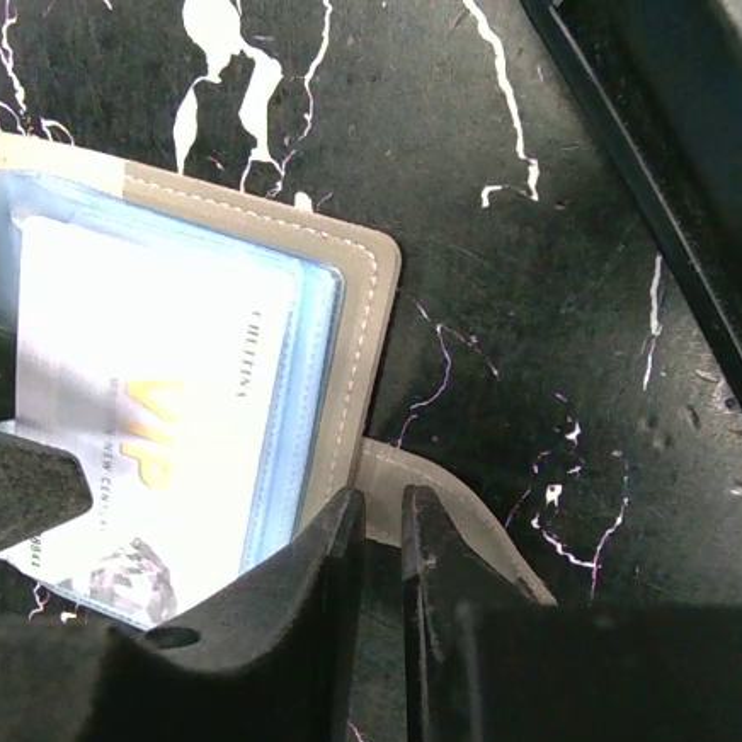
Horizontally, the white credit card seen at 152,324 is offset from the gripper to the left.
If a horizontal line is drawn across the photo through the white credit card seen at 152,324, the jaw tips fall below it.
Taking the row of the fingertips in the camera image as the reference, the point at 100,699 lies below it.
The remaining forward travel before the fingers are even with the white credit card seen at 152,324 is 0.025 metres.
